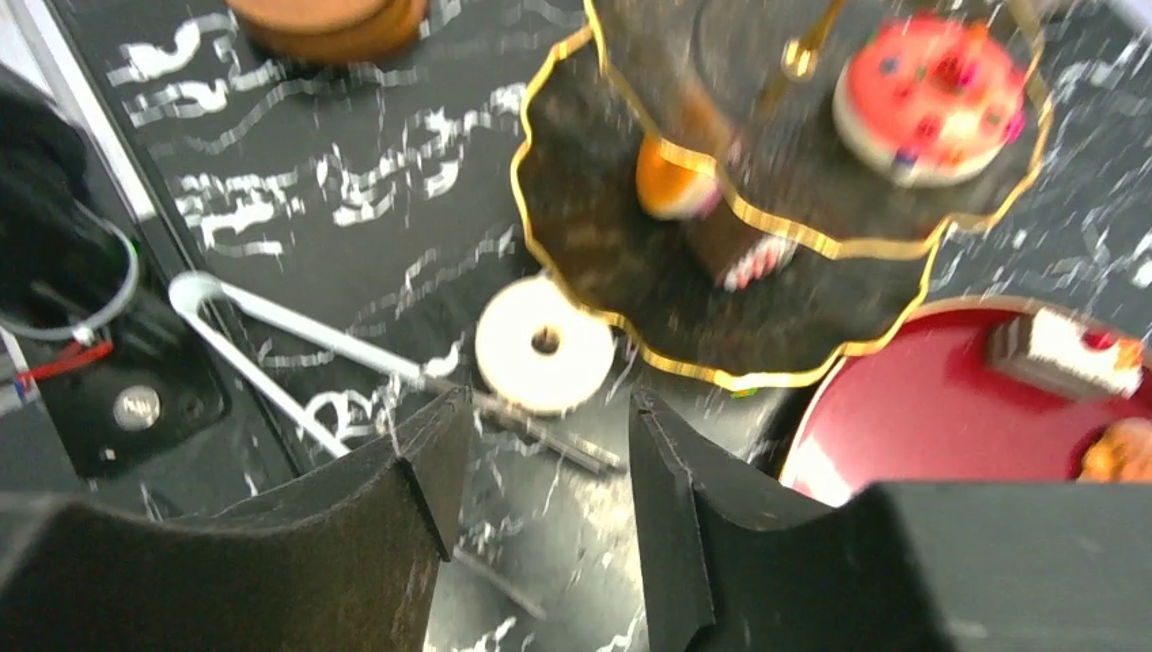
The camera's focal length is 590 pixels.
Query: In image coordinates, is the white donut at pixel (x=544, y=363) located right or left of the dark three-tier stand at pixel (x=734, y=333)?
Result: left
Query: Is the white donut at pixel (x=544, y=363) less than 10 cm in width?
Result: Yes
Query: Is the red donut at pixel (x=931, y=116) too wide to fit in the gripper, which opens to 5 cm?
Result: Yes
